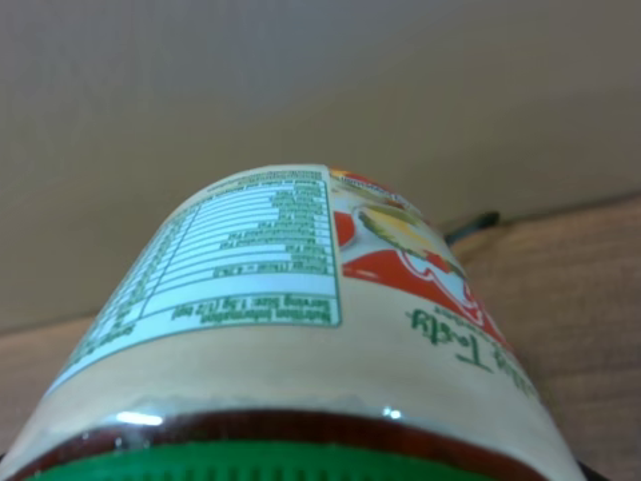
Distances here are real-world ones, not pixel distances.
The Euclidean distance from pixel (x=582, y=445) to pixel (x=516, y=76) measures 18 cm.
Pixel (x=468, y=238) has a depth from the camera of 30 cm.
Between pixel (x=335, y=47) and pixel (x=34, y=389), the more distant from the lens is pixel (x=34, y=389).
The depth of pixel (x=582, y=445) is 22 cm.
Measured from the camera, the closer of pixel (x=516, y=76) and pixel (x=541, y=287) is pixel (x=516, y=76).
